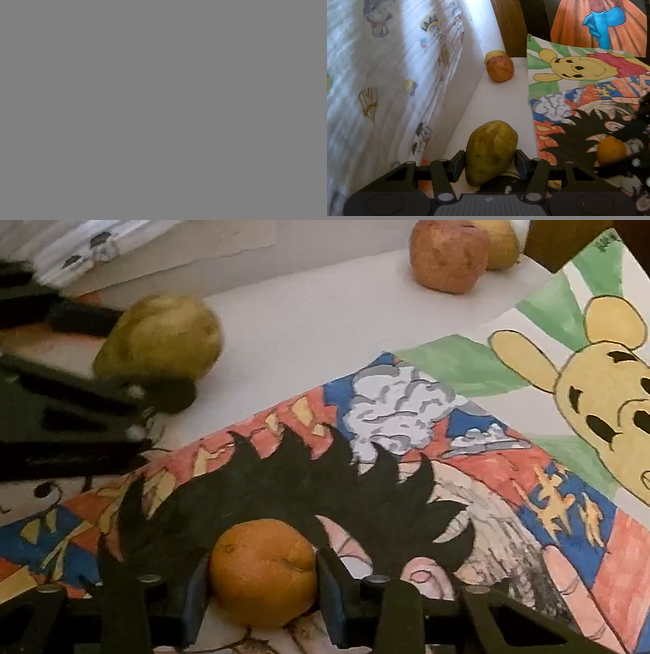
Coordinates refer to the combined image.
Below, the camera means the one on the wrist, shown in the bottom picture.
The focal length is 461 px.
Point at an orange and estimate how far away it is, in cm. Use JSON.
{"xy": [263, 572], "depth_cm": 13.1}
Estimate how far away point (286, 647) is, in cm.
14.9
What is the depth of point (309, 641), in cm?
15.0
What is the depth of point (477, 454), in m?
0.196
